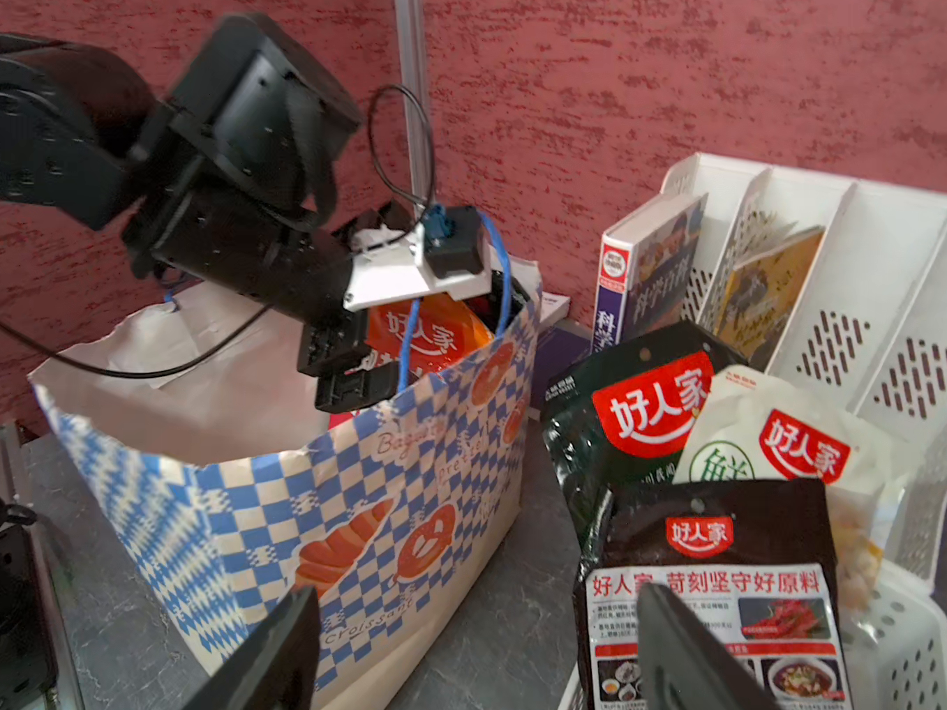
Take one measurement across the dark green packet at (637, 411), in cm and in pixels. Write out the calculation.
Actual span ≈ 16.8 cm
Endpoints: (555, 470), (728, 348)
Span in the image = √((728 − 555)² + (470 − 348)²) = 212 px
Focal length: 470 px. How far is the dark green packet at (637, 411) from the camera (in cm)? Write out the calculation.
Distance = focal length × actual span ÷ span in the image = 470 × 16.8 ÷ 212 = 37.2 cm
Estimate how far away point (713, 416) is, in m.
0.351
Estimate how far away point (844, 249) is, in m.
0.499
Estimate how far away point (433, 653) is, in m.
0.400
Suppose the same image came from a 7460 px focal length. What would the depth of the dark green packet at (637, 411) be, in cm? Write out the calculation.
Distance = focal length × actual span ÷ span in the image = 7460 × 16.8 ÷ 212 = 591.2 cm
